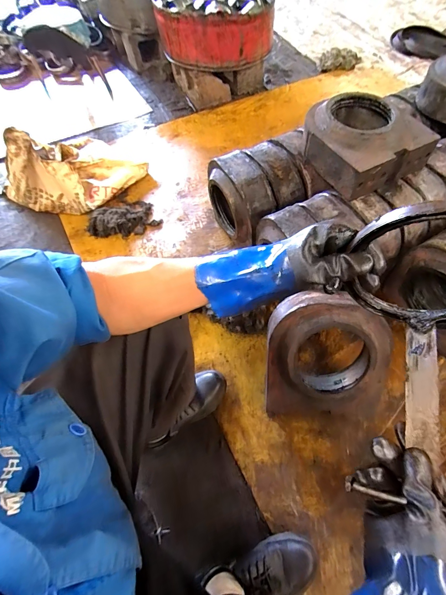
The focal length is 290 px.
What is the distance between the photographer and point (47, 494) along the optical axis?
0.280 m

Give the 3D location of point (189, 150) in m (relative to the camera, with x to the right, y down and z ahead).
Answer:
(-0.149, -0.743, 1.515)

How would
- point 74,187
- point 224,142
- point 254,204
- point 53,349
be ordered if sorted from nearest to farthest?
point 53,349 → point 254,204 → point 74,187 → point 224,142

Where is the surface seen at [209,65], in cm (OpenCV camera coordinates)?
(-4.6, -112.3, 144.0)

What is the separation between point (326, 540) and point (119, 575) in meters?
0.578

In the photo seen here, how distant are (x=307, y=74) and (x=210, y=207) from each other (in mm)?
1300

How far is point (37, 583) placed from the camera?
0.223 meters

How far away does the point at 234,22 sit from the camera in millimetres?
1302

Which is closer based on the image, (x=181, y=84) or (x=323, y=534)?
(x=323, y=534)

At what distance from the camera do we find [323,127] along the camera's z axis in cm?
79.4

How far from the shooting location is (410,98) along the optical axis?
1033mm

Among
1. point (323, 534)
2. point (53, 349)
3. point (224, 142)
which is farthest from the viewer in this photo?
point (224, 142)

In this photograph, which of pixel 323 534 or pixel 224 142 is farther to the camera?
pixel 224 142

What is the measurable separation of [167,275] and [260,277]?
121 mm

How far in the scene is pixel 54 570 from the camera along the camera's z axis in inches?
10.34

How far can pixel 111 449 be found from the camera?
0.475 meters

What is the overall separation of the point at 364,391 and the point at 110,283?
644 mm

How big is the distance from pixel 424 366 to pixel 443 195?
28.62 inches

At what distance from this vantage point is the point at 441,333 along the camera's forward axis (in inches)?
30.25

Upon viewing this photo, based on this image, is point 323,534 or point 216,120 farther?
point 216,120

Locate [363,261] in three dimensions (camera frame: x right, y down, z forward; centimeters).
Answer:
(17.5, -4.3, 33.7)

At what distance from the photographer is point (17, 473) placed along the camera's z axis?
0.278 m

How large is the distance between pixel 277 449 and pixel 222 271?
0.600 meters
